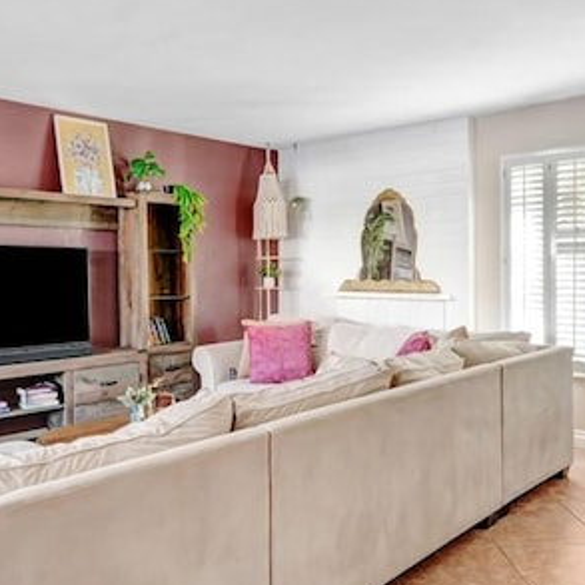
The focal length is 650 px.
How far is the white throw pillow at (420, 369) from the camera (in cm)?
279.0
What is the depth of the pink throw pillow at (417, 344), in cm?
399.2
